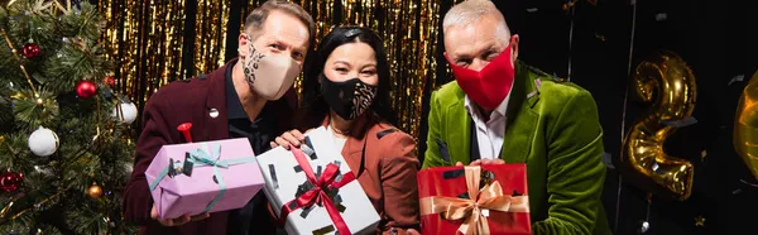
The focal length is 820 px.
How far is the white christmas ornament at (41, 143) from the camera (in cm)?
353.5
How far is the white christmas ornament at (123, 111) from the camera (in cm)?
393.2
